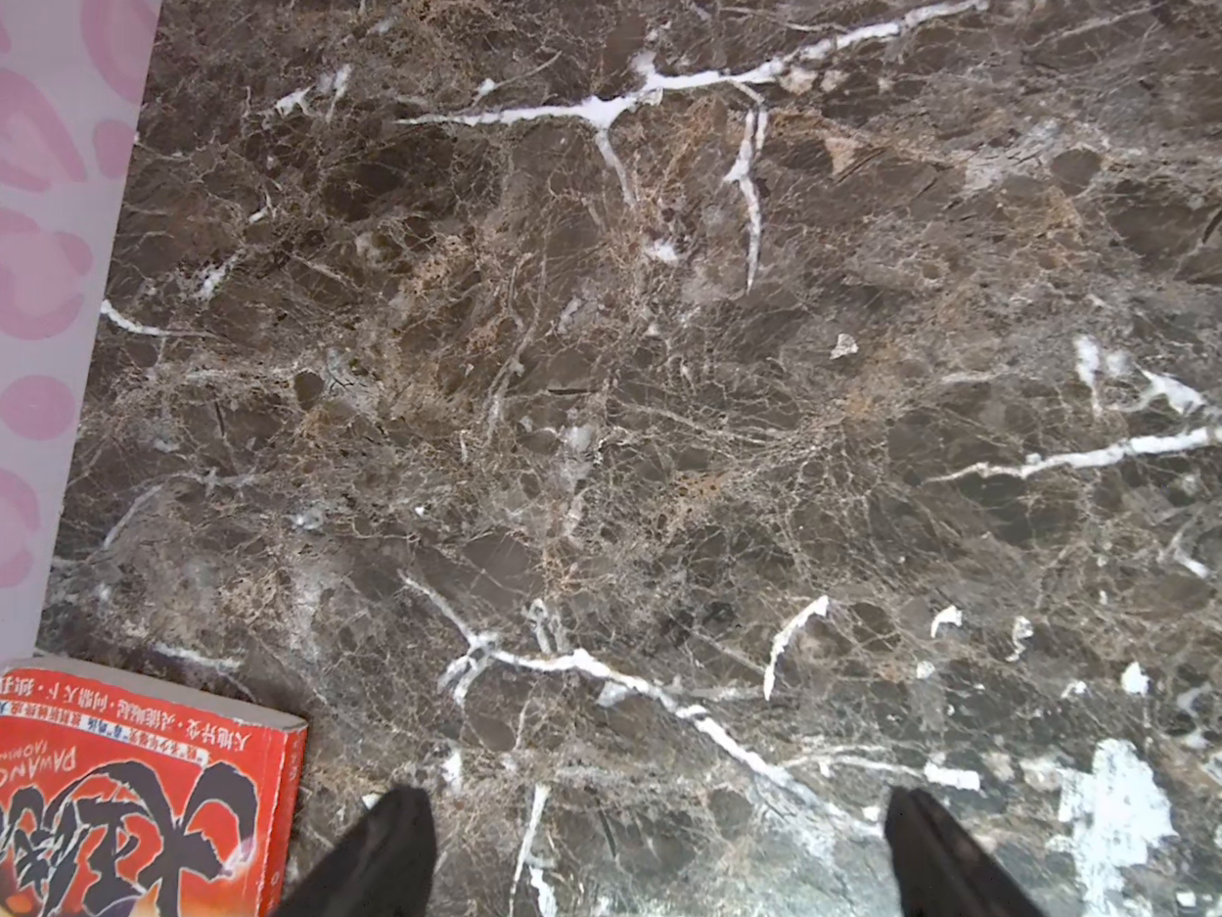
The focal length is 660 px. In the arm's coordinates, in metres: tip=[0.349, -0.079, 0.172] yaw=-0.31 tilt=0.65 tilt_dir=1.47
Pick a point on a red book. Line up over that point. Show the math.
Red book: pixel (137, 786)
Spot straight below the gripper: (721, 664)
Error right in the picture ≈ -0.250 m
Error up in the picture ≈ -0.050 m
Picture right, in the arm's axes = (cos(yaw), sin(yaw)) = (cos(-0.31), sin(-0.31)) = (0.952, -0.305)
Picture up, in the arm's axes = (-sin(yaw), cos(yaw)) = (0.305, 0.952)
Move = error right × picture right + error up × picture up = -0.250 × (0.952, -0.305) + (-0.050) × (0.305, 0.952) = (-0.253, 0.029) m
Target = tip + move = (0.349, -0.079) + (-0.253, 0.029) = (0.096, -0.050) m
Length of the move = √((-0.253)² + 0.029²) = 0.255 m
Lined up to begin with (within 0.02 m)? 0.255 ≥ 0.02, so no
